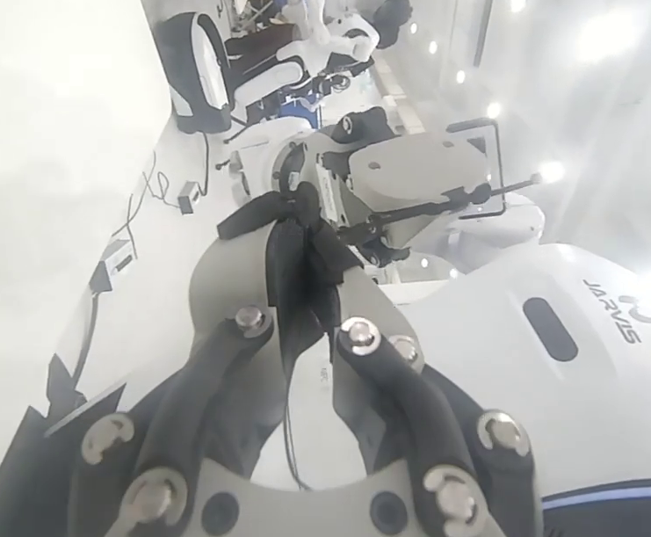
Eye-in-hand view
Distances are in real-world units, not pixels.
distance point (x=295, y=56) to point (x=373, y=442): 100.2 in
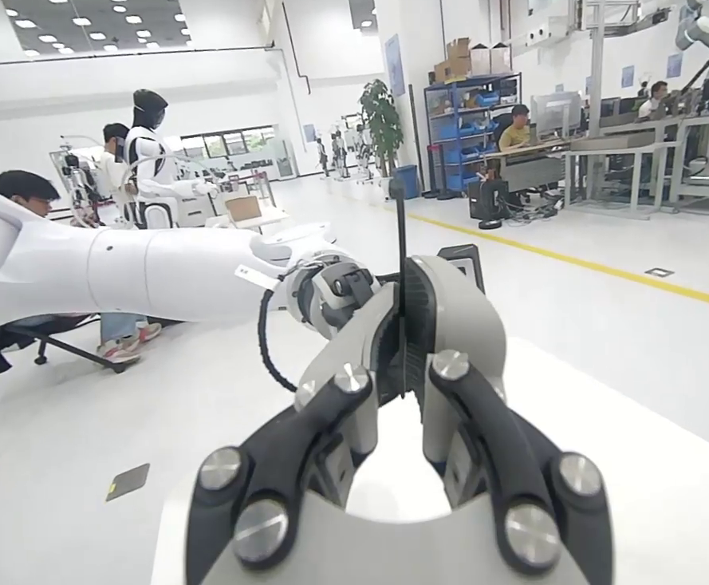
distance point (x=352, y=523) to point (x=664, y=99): 179.6 in
